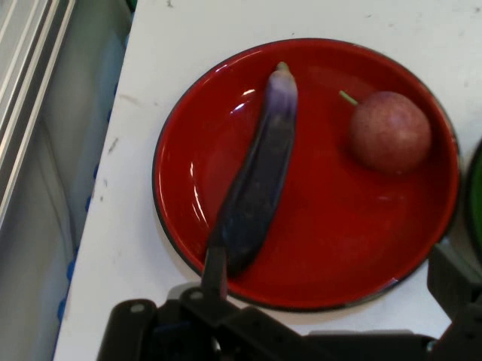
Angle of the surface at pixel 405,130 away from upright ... 62 deg
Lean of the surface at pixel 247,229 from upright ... 67 deg
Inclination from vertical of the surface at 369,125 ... 49 deg
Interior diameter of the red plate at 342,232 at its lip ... 23.0 cm
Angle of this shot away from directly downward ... 27 deg
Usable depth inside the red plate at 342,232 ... 3.5 cm
